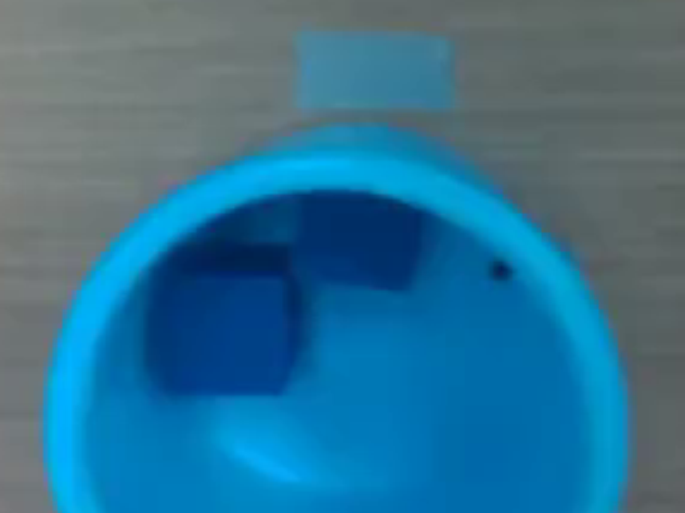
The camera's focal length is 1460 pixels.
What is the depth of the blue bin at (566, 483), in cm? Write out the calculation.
True size ≈ 10.0 cm
Opposite edges: (46, 399), (626, 399)
Apparent size = 626 - 46 = 580 px
Depth = focal length · true size / apparent size = 1460 · 10.0 / 580 = 25.2 cm
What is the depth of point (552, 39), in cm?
31.0
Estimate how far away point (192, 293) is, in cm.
29.4
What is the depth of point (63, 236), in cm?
32.3
